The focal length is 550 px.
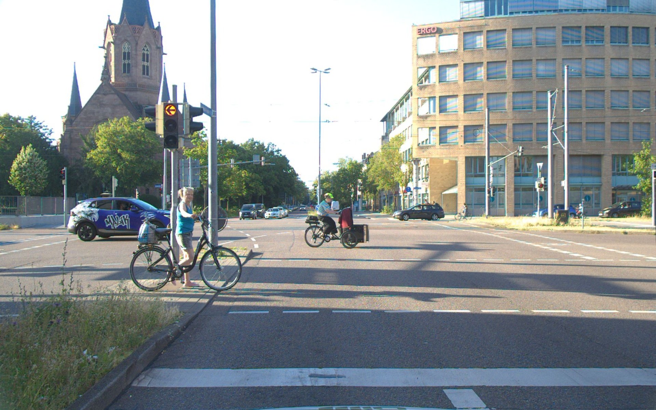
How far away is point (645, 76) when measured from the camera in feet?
210

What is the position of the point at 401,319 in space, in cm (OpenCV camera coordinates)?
(88, 146, 717)

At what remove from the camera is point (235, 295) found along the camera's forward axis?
8897mm

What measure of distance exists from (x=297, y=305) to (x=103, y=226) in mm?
15716

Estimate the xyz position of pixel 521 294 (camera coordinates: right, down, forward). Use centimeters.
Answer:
(300, 141, 880)

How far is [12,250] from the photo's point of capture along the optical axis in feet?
59.8

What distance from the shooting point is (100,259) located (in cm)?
1501

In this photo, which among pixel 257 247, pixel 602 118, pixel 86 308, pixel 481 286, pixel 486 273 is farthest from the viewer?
pixel 602 118

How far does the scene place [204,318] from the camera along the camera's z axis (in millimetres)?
7146

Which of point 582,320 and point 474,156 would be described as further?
point 474,156

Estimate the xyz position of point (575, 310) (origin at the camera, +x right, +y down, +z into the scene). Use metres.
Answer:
(3.38, 1.45, 7.68)

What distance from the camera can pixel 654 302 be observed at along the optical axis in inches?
324

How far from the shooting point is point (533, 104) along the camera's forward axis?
63811 millimetres

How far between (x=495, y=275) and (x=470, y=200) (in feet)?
186

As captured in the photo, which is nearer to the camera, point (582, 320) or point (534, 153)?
point (582, 320)

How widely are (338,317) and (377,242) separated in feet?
38.4

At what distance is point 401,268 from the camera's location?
11995mm

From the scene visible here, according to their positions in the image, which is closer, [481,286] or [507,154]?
[481,286]

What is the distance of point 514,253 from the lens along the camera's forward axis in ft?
50.0

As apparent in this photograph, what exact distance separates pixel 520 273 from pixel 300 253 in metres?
6.27

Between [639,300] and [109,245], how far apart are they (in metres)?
16.8

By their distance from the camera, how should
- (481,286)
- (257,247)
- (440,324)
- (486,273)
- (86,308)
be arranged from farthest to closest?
1. (257,247)
2. (486,273)
3. (481,286)
4. (440,324)
5. (86,308)

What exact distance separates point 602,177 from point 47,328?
67615mm
